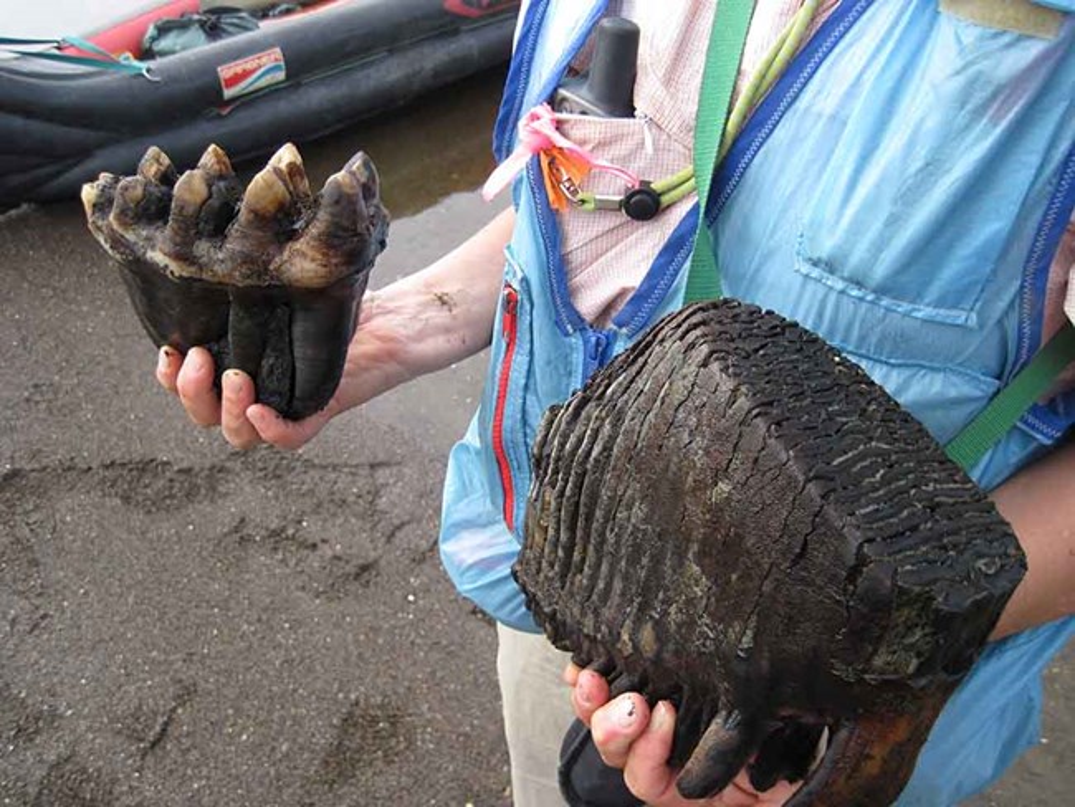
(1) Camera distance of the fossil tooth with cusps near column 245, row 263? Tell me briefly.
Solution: About 813 millimeters.
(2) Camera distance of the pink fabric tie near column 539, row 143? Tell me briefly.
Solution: About 821 millimeters.
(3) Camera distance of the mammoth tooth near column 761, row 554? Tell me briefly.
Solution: About 682 millimeters.
